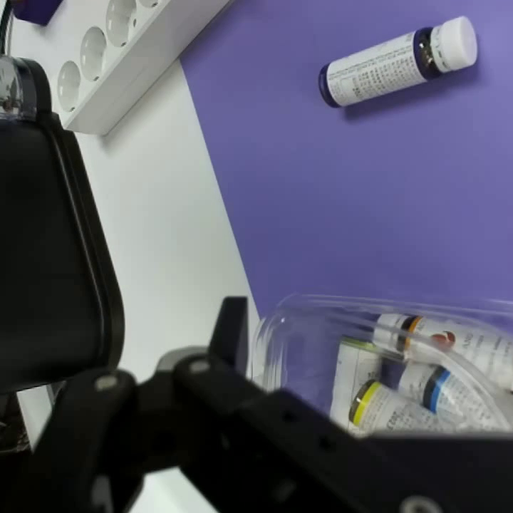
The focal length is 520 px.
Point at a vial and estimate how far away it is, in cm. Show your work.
Location: (434, 50)
Opposite edges: (320, 91), (475, 37)
Size in pixels = sqrt((475 - 320)^2 + (91 - 37)^2) = 164 px
True size: about 8.1 cm
Distance from the camera = focal length * true size / size in pixels = 520 * 8.1 / 164 = 25.7 cm
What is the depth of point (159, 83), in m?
0.408
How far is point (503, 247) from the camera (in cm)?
24.9
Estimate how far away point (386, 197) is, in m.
0.286
